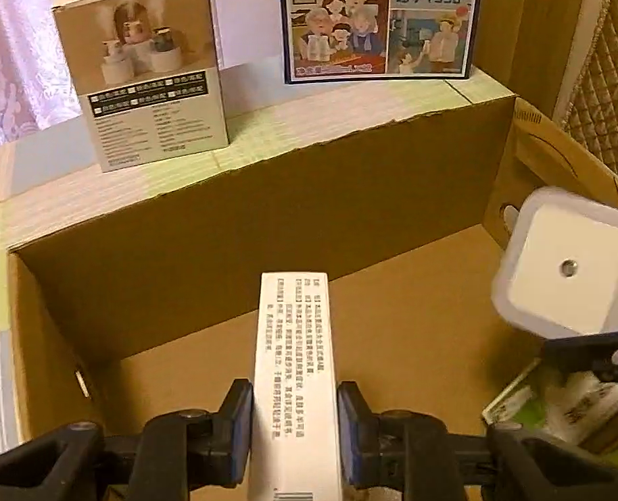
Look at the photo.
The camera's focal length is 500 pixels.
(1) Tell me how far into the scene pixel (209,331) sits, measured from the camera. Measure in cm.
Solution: 33.1
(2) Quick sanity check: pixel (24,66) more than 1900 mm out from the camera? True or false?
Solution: False.
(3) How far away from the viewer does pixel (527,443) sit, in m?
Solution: 0.084
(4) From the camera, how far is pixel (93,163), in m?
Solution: 0.475
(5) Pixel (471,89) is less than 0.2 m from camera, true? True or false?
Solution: False.
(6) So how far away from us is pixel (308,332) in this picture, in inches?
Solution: 5.7
